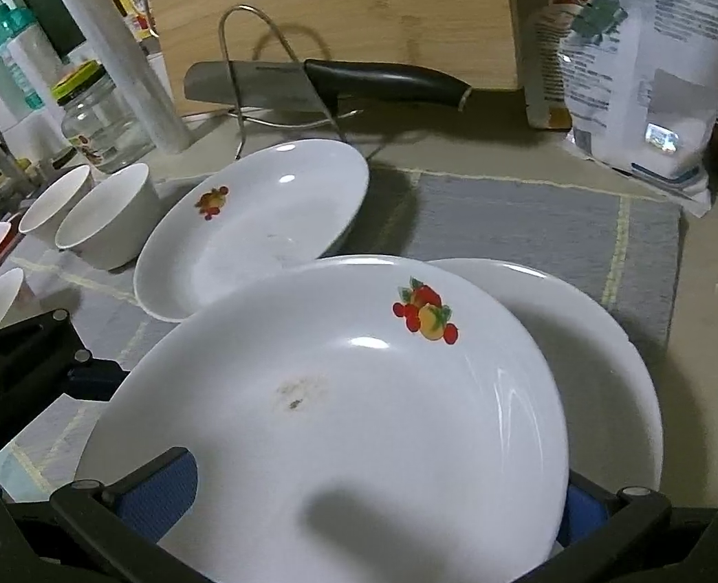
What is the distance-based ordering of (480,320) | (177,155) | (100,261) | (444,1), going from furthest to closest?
(177,155) → (100,261) → (444,1) → (480,320)

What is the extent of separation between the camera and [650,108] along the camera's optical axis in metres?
0.242

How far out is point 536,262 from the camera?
0.264 m

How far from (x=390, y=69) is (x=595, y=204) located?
161 millimetres

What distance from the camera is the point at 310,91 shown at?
1.244 ft

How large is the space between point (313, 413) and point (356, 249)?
0.539ft

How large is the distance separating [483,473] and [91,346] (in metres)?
0.345

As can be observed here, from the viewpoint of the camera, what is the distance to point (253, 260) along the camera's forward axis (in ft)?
1.156

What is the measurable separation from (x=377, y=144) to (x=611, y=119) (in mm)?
197

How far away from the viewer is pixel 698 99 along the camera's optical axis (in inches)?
8.46

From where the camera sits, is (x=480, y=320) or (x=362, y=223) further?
(x=362, y=223)

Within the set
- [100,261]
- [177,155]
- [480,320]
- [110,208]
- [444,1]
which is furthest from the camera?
[177,155]

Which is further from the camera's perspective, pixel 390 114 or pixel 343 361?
pixel 390 114

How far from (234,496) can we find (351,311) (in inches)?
3.08

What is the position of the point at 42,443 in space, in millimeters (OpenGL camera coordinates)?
(-226, -103, -304)

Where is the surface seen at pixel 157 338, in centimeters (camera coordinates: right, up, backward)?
(-14.3, -3.1, -34.3)

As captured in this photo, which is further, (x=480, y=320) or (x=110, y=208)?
(x=110, y=208)

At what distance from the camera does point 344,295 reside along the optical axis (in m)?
0.187

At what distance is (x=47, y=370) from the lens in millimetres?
192

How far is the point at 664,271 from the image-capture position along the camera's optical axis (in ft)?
0.753

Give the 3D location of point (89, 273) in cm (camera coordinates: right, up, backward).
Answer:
(-26.4, 2.1, -45.6)

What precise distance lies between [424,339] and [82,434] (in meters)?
0.253

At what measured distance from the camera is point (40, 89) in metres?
0.606
